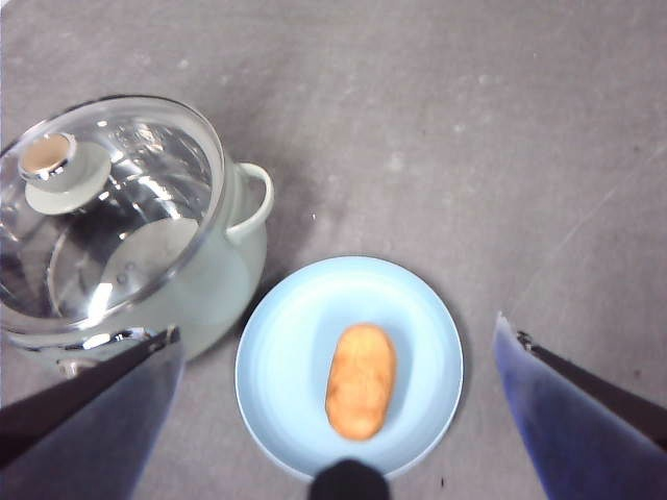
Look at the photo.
Measured along its longest side, the potato located at (361, 379) is about 9.1 centimetres.
From the image, the width of the potato located at (361, 379) is estimated at 5.1 centimetres.
Width-wise, the plate located at (281, 354) comes in at 20.1 centimetres.
The plate located at (281, 354) sits 44.1 centimetres from the camera.
